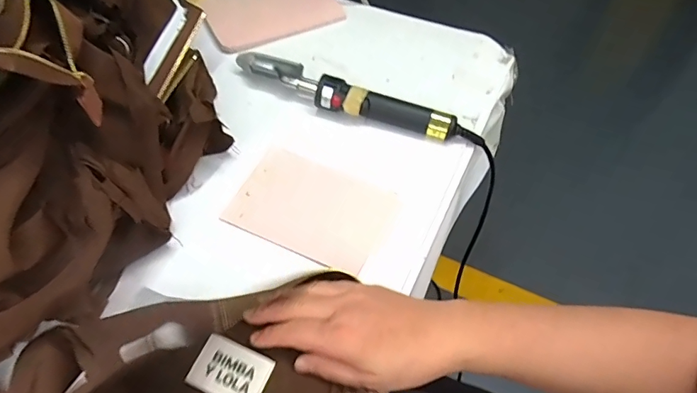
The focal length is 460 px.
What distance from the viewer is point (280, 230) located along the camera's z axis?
18.73 inches

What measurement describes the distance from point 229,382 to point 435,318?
0.565 feet

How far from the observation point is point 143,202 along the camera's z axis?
1.309 ft

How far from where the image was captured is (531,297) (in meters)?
1.229

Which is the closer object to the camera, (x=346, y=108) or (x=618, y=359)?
(x=618, y=359)

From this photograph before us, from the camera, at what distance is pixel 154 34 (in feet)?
1.644

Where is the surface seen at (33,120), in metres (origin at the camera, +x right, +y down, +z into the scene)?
(-0.241, -0.058, 0.351)

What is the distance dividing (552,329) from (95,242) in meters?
0.351

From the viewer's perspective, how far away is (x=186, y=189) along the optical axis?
46.3cm

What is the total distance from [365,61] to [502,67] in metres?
0.180

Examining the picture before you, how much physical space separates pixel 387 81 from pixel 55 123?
1.187 feet

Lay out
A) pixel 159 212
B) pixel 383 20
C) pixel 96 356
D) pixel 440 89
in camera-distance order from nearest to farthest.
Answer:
pixel 96 356
pixel 159 212
pixel 440 89
pixel 383 20

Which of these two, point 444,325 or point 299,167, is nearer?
point 444,325

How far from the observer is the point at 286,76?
0.530 meters

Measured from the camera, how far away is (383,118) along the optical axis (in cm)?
51.8

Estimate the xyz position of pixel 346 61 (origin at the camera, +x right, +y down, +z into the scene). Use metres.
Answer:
(-0.002, -0.175, 0.593)

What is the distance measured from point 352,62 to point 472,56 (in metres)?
0.155

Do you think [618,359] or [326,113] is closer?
[618,359]

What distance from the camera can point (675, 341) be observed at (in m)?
0.333

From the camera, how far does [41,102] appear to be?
1.191ft

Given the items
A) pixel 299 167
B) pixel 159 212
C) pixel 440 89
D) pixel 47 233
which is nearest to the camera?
pixel 47 233

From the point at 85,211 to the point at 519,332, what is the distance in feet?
1.129

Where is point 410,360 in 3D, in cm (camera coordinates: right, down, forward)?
(4.5, 11.9, 33.3)
